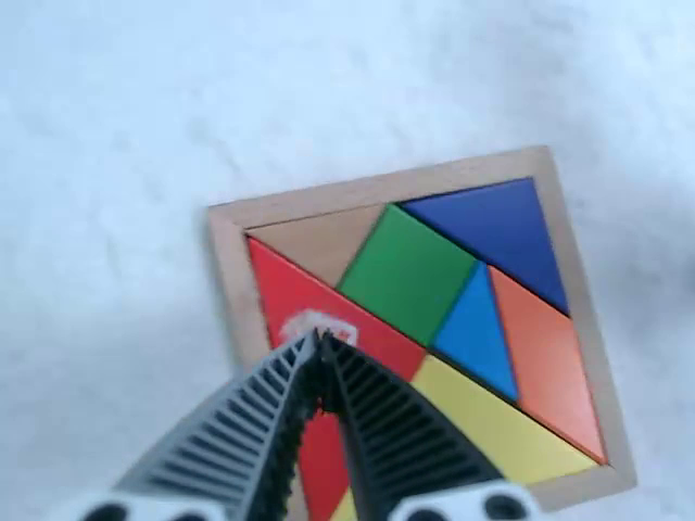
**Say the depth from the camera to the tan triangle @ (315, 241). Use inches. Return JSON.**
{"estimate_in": 6}

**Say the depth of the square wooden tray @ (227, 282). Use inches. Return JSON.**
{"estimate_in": 6}

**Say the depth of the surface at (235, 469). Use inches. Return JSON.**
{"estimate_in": 3}

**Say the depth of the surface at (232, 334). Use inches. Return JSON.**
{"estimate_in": 6}

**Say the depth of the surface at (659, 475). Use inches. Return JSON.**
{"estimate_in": 7}

